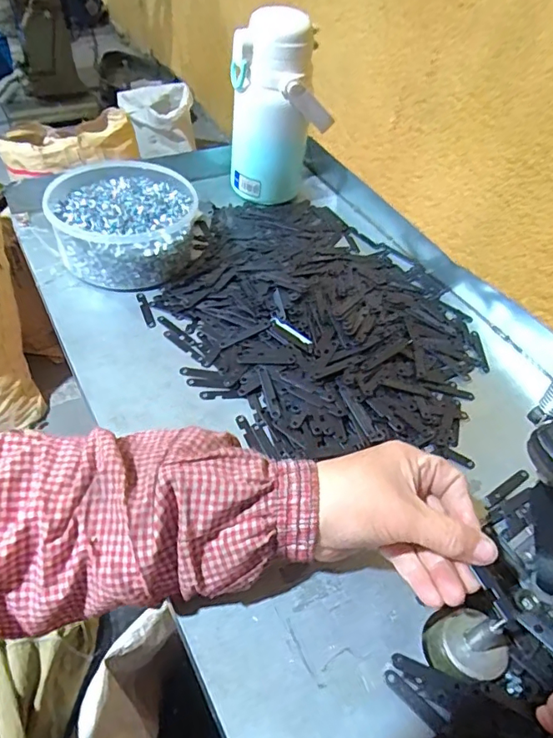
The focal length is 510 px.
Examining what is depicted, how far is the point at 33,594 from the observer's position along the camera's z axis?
0.282 m

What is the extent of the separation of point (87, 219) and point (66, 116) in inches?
95.73

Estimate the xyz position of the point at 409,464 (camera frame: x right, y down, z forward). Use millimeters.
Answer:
(83, 59, 318)

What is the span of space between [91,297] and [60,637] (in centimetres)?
34.4

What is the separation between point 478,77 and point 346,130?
500 mm

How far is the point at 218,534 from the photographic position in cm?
28.7

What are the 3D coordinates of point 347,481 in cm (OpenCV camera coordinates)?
(4.1, 6.6, 30.0)

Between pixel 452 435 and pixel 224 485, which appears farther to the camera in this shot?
pixel 452 435

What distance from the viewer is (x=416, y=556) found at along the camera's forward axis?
1.036 feet

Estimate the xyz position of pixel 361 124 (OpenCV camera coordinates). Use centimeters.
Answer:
(27.8, -80.1, 167.7)

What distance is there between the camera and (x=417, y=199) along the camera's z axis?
5.100 ft

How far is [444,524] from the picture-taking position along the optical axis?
0.290 m

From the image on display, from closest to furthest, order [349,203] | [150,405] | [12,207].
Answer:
[150,405]
[12,207]
[349,203]

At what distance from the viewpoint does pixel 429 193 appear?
59.63 inches

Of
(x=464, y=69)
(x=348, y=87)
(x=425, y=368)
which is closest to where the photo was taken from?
(x=425, y=368)

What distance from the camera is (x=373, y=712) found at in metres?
0.298

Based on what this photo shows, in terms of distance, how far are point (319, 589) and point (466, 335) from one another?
302 millimetres

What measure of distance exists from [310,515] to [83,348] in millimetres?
280

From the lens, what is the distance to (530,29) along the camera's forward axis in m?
1.172

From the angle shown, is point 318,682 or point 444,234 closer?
point 318,682

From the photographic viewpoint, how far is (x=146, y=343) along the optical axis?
47.3 cm

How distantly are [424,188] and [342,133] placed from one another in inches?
15.51

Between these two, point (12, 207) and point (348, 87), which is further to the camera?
point (348, 87)
